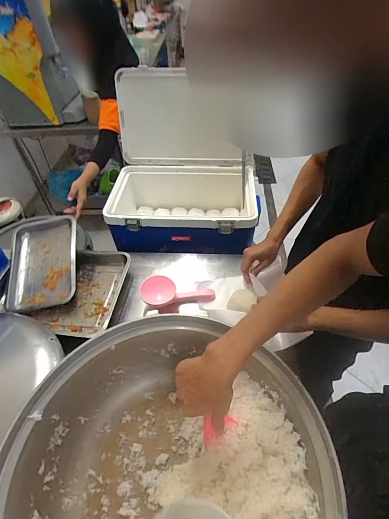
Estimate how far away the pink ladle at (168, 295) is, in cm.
86.1
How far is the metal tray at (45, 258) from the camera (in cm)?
92.3
